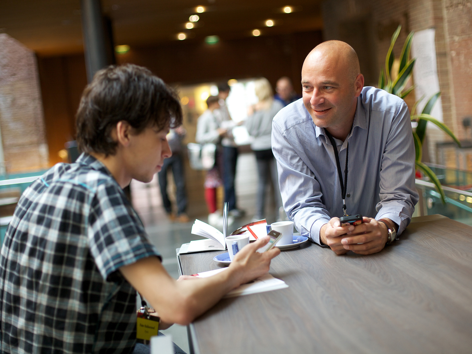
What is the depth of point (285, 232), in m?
1.58
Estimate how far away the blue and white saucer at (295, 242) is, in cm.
157.8
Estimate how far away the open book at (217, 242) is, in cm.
170.5
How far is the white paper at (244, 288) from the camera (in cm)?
121.5
